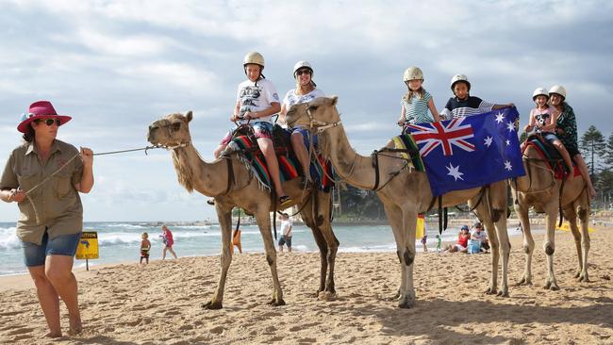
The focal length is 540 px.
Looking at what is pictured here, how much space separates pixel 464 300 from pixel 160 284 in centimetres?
719

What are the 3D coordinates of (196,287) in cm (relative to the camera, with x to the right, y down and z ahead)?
(-224, 234, 1099)

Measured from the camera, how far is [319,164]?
8.59 meters

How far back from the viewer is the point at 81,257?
16.7 meters

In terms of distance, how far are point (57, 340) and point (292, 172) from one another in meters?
3.90

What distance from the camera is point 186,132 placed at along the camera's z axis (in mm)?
7004

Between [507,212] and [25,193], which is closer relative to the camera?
[25,193]

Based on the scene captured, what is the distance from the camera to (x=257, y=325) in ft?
21.8

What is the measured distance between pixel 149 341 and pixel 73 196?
182 cm

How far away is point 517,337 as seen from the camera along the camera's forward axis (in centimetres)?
567

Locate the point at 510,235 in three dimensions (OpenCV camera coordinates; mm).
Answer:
(19872, 6104, 52406)

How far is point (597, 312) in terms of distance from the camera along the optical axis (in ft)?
22.6

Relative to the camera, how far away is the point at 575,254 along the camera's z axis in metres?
18.1

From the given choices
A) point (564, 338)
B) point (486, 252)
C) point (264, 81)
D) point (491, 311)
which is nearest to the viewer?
point (564, 338)

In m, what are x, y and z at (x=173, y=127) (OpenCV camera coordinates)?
(-1.70, -0.57, 6.86)

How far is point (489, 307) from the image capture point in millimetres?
7426

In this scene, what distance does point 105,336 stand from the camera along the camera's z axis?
6.20 meters

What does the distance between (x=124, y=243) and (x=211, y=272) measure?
1407 inches

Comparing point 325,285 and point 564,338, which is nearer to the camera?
point 564,338

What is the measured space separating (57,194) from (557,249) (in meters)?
21.0

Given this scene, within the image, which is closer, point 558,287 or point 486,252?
point 558,287

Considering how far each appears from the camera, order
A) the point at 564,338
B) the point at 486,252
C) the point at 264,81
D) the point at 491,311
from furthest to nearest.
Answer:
the point at 486,252, the point at 264,81, the point at 491,311, the point at 564,338

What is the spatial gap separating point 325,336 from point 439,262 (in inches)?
397
